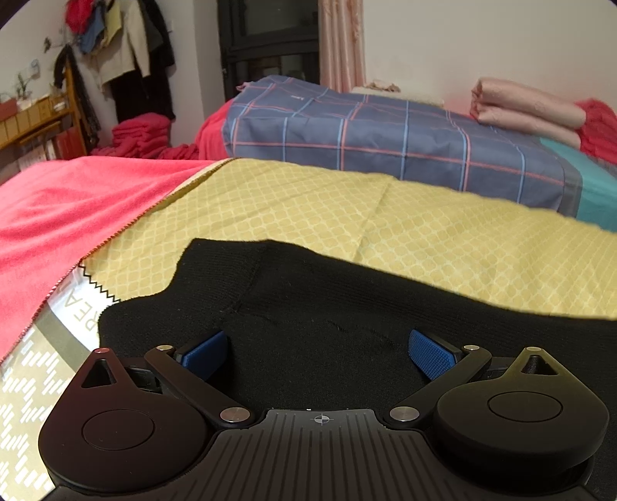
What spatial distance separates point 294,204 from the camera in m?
0.27

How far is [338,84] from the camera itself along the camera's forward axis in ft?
4.07

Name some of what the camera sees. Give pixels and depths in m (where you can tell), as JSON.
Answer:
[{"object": "yellow patterned sheet", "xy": [348, 215], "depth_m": 0.259}, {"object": "folded plaid quilt", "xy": [385, 134], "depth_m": 0.694}, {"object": "pink-red blanket", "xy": [57, 207]}]

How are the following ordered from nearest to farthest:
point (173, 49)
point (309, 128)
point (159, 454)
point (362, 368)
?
point (159, 454) → point (362, 368) → point (309, 128) → point (173, 49)

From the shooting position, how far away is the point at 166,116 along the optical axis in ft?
5.13

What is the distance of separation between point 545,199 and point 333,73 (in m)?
1.13

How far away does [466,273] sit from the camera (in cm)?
20.6

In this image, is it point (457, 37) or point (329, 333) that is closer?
point (329, 333)

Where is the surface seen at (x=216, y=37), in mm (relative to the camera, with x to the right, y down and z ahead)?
(-666, -1445, 1352)

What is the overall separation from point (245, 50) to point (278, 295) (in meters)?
1.87

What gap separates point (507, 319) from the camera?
0.542 feet

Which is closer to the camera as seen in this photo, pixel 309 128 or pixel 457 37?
pixel 309 128

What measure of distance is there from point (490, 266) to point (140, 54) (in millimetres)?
1901

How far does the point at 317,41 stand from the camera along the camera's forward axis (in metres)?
1.25

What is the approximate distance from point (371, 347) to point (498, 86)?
1.12 meters

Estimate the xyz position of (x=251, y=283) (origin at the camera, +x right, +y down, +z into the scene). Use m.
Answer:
(-0.045, 0.015, 0.188)

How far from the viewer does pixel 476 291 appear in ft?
0.63

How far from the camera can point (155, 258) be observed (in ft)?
0.76
